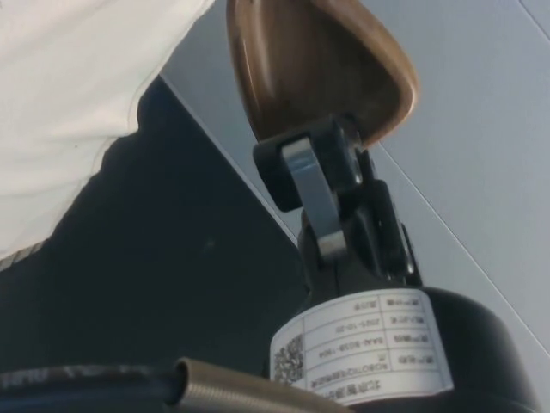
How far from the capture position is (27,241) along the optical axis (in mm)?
920

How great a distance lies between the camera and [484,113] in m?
0.886

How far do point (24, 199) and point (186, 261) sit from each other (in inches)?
16.45

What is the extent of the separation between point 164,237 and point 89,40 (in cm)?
63.6

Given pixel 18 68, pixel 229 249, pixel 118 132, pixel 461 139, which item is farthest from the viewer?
pixel 229 249

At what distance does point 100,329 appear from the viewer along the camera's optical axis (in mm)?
1059

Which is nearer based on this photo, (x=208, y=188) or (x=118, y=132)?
(x=118, y=132)

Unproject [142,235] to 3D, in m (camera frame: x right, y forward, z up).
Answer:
(-0.276, 1.078, -0.039)

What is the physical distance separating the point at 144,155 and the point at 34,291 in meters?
0.339

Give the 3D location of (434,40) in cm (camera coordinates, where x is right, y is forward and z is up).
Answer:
(25.8, 86.0, 28.6)

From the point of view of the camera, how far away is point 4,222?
75.9 centimetres

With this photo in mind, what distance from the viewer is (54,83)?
20.34 inches

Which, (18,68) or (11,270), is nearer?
(18,68)

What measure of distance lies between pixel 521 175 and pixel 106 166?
755 mm

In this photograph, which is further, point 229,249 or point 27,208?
point 229,249

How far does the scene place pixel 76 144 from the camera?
2.265ft

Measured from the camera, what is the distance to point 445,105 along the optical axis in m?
0.899

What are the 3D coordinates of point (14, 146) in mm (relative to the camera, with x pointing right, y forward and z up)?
(-285, 572, 75)

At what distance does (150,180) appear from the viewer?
107.4 centimetres

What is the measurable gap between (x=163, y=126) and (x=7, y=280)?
1.378 ft

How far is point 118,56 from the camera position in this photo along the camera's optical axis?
0.554 meters

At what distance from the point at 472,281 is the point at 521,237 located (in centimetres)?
12.9

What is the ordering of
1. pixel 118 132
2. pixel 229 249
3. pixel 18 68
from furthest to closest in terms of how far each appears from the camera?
pixel 229 249 > pixel 118 132 > pixel 18 68
